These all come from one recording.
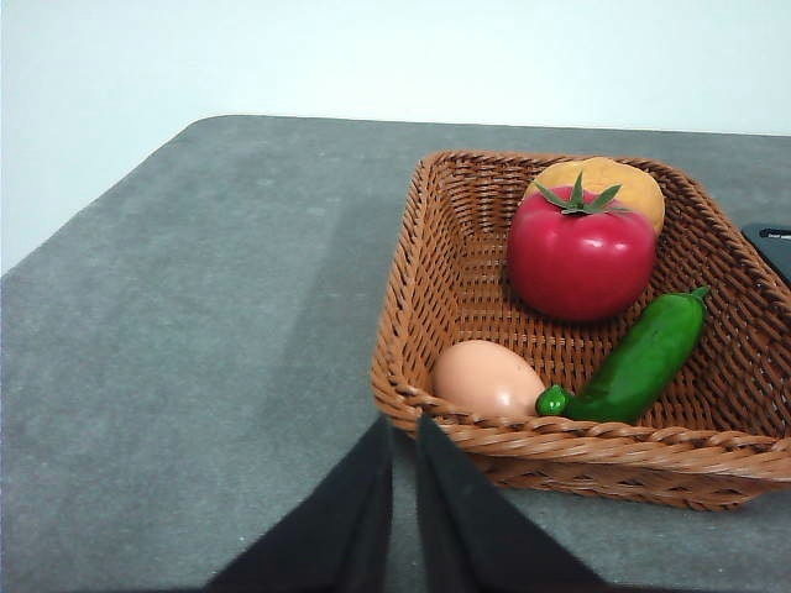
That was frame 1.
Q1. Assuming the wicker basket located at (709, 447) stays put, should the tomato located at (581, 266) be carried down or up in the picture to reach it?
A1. down

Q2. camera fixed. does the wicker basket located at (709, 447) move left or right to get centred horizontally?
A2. left

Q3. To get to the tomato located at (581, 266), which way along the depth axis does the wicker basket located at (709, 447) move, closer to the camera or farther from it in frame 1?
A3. farther

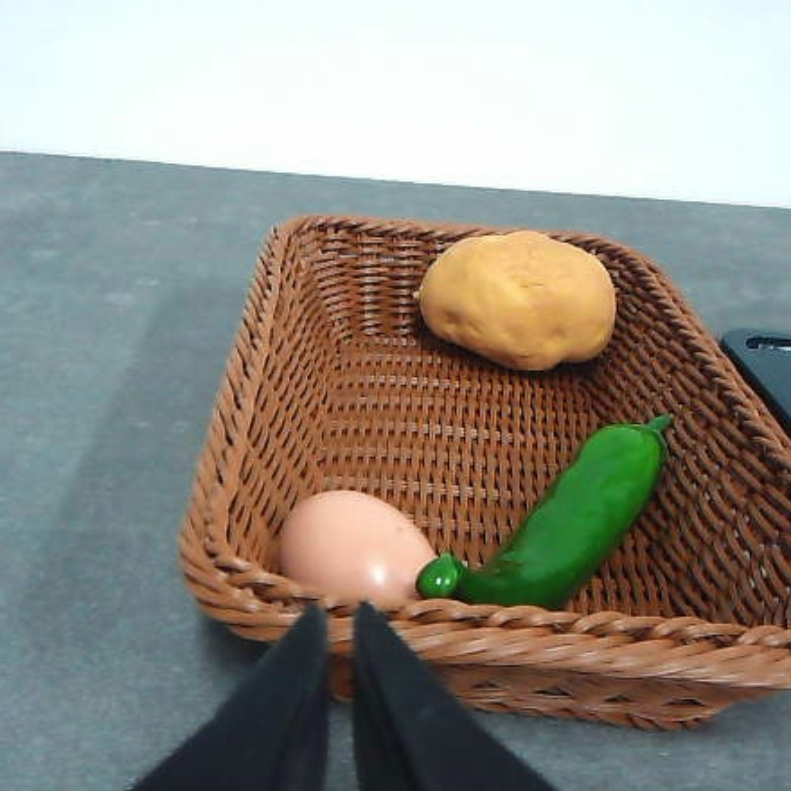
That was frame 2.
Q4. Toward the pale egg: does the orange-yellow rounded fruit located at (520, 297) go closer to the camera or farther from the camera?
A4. closer

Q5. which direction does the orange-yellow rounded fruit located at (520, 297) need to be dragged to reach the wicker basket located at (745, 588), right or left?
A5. right

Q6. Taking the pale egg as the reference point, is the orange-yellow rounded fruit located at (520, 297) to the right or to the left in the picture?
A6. right

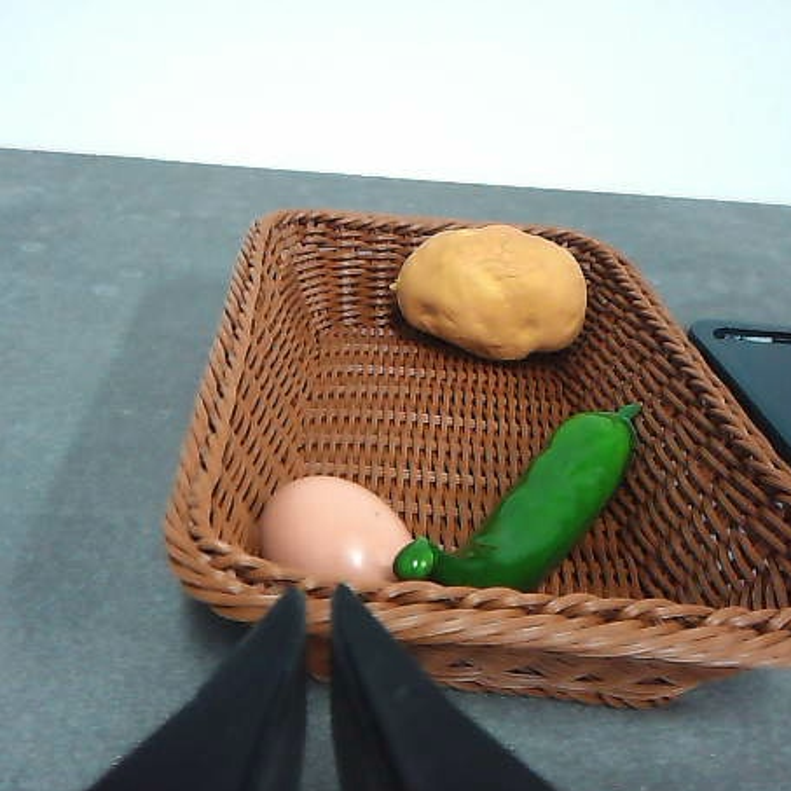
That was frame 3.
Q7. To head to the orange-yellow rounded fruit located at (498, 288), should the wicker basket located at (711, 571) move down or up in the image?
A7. up

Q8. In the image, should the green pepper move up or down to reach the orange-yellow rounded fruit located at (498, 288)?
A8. up

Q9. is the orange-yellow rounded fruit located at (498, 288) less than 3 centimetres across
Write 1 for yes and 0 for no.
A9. 0

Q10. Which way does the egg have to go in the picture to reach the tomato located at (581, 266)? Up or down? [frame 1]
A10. up

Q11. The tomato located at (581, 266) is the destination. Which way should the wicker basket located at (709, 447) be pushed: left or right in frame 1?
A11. left

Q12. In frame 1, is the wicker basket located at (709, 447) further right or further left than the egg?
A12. right

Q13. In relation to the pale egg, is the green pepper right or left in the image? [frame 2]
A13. right

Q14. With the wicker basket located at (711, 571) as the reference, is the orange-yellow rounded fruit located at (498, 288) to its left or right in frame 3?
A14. left

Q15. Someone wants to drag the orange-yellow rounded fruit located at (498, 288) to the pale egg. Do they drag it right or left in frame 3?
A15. left

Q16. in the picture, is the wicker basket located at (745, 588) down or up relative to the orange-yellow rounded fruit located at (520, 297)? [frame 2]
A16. down

